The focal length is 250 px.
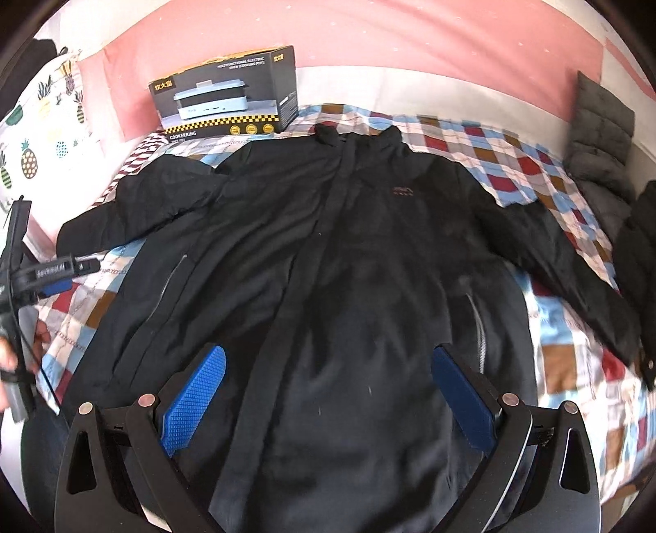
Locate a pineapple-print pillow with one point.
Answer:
[37, 127]

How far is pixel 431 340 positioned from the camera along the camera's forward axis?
20.3 cm

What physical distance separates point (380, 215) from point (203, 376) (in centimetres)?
30.7

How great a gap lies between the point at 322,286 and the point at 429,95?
2.465 feet

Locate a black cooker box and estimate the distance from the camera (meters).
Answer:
[230, 94], 0.511 meters

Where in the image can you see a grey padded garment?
[603,135]

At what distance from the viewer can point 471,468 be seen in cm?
13.9

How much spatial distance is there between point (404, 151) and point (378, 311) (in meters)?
0.354

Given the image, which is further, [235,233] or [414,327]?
[235,233]

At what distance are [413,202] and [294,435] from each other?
0.343 meters

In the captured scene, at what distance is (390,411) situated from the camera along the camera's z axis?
0.175 m

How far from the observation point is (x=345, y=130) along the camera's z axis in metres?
0.579

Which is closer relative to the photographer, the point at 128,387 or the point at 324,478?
the point at 324,478

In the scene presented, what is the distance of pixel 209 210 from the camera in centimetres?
35.0

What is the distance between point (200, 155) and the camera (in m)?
0.551

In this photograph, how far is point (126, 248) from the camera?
34.9 cm

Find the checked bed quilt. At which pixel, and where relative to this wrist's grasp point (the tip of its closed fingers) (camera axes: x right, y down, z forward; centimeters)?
(513,164), offset (53.4, -35.7, 39.4)

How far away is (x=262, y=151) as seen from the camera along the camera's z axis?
1.484 feet

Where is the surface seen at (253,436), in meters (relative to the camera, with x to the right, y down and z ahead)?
(-0.053, 0.118, 0.156)

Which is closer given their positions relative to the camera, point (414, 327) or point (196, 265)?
point (414, 327)

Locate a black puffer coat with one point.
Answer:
(640, 254)

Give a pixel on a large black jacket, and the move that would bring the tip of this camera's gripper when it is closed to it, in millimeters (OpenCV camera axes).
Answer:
(349, 254), offset (24, -60, 143)

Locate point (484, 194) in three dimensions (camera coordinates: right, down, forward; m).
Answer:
(0.282, -0.147, 0.369)
